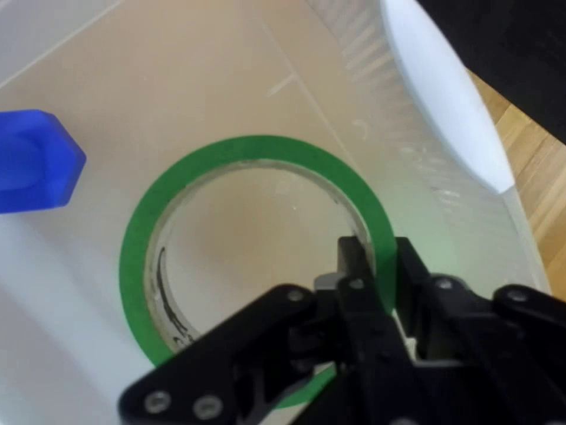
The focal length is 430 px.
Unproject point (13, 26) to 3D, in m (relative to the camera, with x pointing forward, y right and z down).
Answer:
(0.163, -0.099, -0.068)

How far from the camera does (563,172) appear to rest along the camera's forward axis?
0.47 metres

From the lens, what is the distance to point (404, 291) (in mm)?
146

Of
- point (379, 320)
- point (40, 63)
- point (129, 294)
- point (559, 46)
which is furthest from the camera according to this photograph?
point (559, 46)

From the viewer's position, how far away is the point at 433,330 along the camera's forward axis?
11.8 cm

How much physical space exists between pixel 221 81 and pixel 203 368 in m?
0.16

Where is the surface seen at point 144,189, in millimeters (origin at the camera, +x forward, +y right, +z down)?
(220, -70, -12)

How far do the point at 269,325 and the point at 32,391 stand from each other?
18.7 centimetres

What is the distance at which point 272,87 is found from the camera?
0.706 feet

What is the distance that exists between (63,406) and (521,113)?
476 mm

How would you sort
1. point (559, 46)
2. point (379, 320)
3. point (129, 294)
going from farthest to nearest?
point (559, 46), point (129, 294), point (379, 320)

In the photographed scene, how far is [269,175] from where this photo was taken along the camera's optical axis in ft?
0.73

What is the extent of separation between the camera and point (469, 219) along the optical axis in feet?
0.68

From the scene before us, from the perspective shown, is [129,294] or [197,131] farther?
[197,131]

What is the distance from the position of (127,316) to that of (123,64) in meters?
0.12

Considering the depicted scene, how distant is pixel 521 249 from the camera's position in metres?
0.17

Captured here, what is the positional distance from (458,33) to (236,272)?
1.27m

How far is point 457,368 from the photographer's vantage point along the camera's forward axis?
93 mm

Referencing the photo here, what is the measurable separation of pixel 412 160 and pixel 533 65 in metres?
1.32

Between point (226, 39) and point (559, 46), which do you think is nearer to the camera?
point (226, 39)

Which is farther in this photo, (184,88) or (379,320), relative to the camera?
(184,88)

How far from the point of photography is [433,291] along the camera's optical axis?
0.12 metres

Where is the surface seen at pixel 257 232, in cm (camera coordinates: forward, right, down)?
(22.7, -1.3, 1.0)
